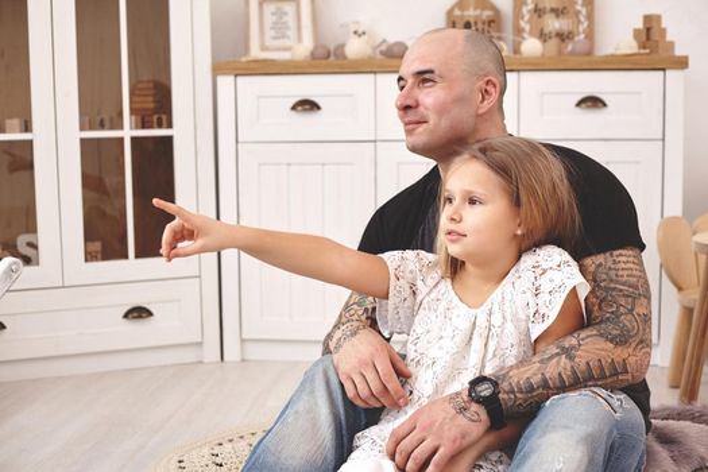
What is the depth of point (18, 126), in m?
3.533
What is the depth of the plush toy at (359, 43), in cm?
378.3
